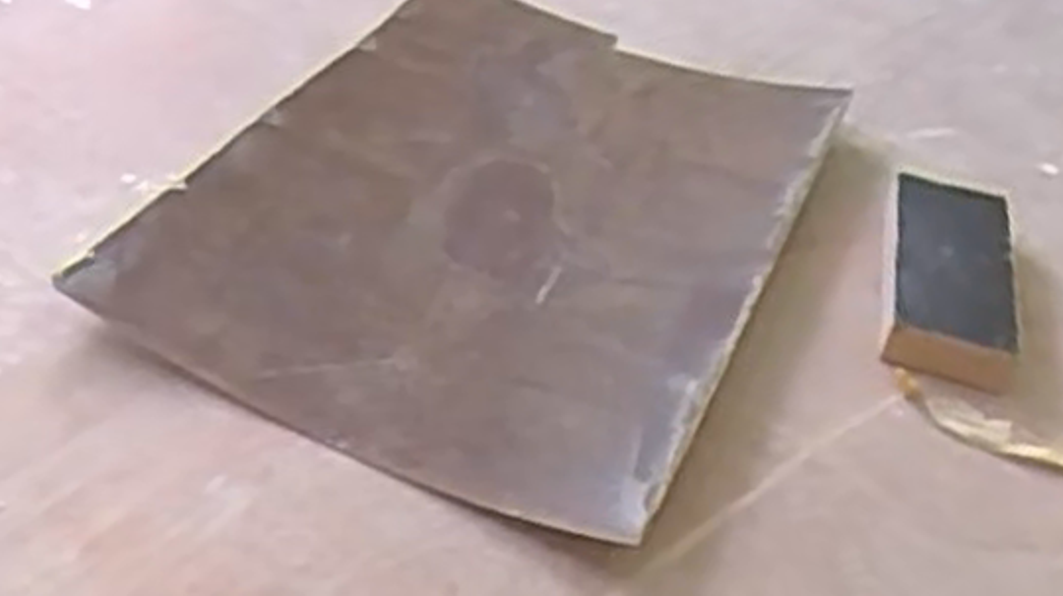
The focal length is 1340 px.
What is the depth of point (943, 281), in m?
0.618
